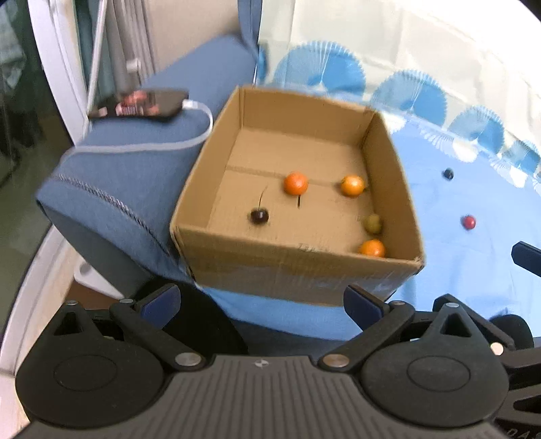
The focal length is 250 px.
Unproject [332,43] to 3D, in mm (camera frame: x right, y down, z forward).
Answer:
(188, -500, 538)

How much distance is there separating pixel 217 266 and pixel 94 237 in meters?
0.144

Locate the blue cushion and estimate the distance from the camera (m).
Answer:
(142, 168), 0.265 m

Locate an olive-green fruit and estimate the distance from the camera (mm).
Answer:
(373,223), 354 mm

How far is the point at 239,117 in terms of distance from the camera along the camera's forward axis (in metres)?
0.475

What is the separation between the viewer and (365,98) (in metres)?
0.628

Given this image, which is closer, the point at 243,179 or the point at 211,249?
the point at 211,249

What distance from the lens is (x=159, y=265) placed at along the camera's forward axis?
0.274m

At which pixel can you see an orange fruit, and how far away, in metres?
(295, 183), 0.392 metres

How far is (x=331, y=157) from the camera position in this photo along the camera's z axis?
467mm

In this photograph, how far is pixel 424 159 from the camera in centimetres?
53.1

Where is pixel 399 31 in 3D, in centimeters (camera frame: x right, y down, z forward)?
(37.7, -53.8, 46.2)

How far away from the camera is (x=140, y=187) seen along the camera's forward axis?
257 mm

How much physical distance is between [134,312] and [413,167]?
2.012 ft

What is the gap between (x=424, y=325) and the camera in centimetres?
7.9

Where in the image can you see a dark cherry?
(259, 216)

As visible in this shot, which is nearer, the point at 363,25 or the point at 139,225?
the point at 139,225

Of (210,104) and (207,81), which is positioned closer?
(210,104)

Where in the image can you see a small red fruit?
[469, 221]

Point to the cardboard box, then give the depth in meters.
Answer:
(290, 267), 0.263 meters

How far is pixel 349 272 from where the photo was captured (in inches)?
10.06

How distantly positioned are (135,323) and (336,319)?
0.302 m

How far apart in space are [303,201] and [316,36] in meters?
0.501
